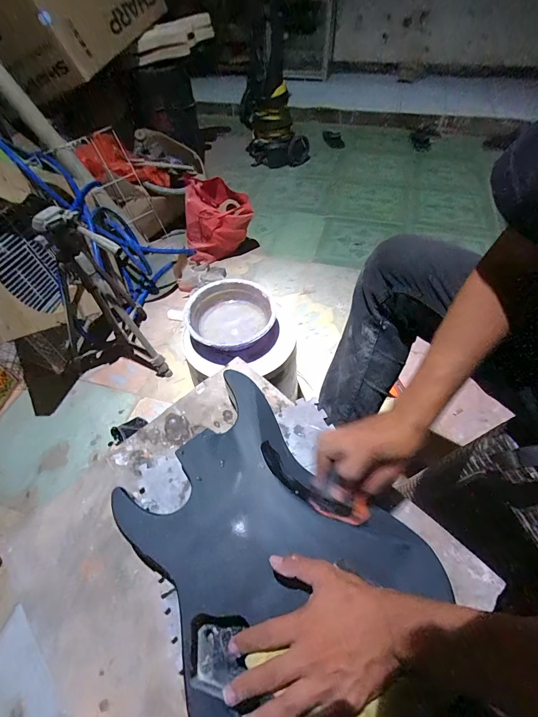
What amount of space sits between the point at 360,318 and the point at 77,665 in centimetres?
59.3

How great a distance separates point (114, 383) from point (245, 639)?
934mm

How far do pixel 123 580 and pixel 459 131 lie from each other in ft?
9.218

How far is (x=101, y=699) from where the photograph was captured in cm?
36.3

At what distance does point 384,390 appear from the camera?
57.4 cm

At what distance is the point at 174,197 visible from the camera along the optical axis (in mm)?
1376

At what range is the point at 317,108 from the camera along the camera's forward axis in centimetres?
211.7

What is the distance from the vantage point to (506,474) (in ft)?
1.590

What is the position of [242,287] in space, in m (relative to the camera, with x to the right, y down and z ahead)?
(-0.063, -0.170, 0.796)

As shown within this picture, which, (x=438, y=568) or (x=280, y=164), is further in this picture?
(x=280, y=164)

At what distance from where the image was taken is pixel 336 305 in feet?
4.156

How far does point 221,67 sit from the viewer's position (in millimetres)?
2095

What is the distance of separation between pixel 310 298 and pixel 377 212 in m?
0.786

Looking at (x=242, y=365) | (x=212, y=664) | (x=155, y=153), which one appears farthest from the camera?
(x=155, y=153)

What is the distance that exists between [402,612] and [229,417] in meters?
0.347

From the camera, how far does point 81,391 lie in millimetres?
1070

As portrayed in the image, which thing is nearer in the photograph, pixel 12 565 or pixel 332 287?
pixel 12 565

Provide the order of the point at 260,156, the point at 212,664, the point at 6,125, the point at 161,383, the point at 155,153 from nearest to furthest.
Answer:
the point at 212,664
the point at 161,383
the point at 6,125
the point at 155,153
the point at 260,156

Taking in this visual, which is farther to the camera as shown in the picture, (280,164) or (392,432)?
(280,164)

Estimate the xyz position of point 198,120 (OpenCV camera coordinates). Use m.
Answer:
(-0.478, -1.616, 2.258)

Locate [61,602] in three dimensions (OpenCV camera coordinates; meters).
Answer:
(-0.256, 0.302, 0.412)

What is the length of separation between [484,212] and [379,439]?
68.49 inches

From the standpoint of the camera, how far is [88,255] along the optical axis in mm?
851
